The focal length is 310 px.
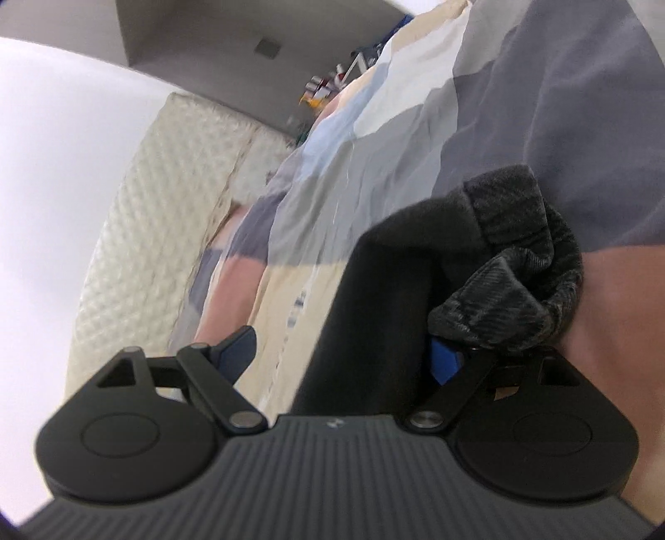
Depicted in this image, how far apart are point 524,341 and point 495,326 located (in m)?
0.01

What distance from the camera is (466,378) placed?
0.07 m

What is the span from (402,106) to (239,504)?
11.33 inches

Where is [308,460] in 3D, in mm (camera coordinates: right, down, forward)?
(-6, 35, 46)

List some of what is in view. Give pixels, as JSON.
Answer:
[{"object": "sleeve cuff", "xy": [511, 266]}]

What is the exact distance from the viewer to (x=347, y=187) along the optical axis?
0.32 meters

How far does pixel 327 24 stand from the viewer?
79.8 cm

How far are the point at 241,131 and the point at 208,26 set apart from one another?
1.686 ft

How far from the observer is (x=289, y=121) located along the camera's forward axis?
0.98 meters

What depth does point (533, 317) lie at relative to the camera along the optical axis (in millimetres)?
77

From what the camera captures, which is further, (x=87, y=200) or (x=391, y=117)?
(x=87, y=200)

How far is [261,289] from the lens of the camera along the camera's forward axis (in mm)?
549

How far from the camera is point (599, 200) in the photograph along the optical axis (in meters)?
0.07

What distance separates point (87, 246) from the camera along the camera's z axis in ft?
2.68

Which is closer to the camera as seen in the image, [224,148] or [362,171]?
[362,171]

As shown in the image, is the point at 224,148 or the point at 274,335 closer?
the point at 274,335

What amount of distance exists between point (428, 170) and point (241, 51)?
111.4 cm

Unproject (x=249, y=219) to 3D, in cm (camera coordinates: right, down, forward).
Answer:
(-19.7, -9.1, 65.2)
